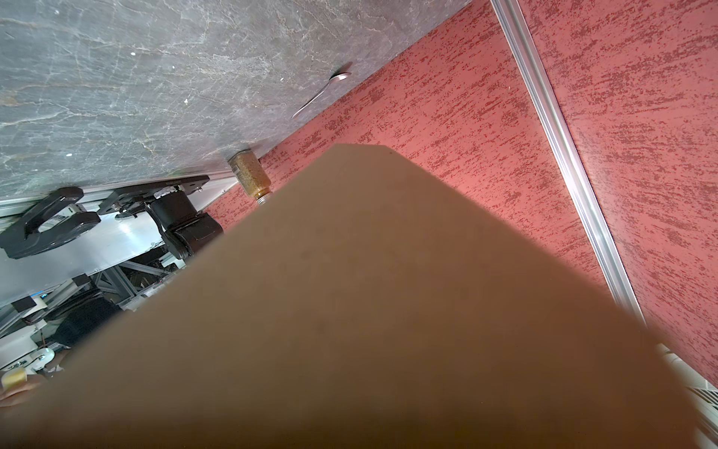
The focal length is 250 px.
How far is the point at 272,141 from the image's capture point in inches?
25.04

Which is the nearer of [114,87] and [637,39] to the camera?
[114,87]

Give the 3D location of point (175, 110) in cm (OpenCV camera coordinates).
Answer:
(-21.7, -12.6, 30.2)

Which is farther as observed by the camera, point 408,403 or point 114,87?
point 114,87

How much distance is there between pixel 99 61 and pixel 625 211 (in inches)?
34.55

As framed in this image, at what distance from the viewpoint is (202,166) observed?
51.7 cm

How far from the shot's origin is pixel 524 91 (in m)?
0.63

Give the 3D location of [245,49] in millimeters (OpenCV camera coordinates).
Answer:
(-122, -177, 277)

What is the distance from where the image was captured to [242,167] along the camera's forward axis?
56.9 cm

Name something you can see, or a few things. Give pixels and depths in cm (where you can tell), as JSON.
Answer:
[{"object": "clear jar", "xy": [251, 177]}, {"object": "metal spoon", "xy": [341, 77], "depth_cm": 48.6}]

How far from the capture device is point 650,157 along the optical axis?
0.43 meters

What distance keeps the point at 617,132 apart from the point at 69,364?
2.388ft

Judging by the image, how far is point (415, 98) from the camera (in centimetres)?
66.6

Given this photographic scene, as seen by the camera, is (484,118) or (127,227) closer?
(127,227)

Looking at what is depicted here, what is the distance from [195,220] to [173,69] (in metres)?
0.30

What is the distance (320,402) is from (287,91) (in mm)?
455

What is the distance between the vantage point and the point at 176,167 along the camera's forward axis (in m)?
0.45

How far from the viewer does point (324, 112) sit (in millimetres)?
709
